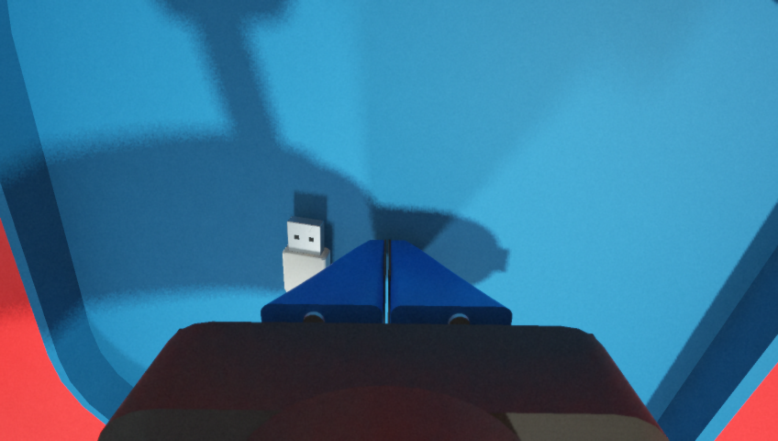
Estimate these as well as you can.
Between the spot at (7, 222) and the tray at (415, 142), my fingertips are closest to the tray.
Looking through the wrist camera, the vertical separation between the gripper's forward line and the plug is 3 mm up.
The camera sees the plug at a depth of 156 mm.
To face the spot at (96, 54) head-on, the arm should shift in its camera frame up.
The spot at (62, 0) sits 130 mm from the gripper's fingertips.
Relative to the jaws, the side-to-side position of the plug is 29 mm left.
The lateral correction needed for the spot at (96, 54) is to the left.
